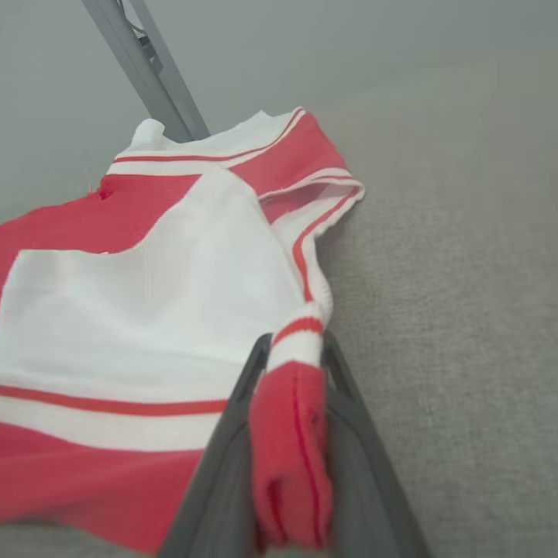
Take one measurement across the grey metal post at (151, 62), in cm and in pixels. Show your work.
Real span ≈ 7.1 cm
Endpoints: (128, 77), (170, 52)
Span in pixels = √((170 - 128)² + (77 - 52)²) = 49 px
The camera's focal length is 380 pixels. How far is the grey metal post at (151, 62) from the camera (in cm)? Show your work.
Depth = focal length × real span / span in pixels = 380 × 7.1 / 49 = 55.1 cm
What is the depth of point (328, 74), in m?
0.527
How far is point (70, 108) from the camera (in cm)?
57.3
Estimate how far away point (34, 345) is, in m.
0.162
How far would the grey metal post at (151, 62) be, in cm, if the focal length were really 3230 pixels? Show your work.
Depth = focal length × real span / span in pixels = 3230 × 7.1 / 49 = 468.0 cm
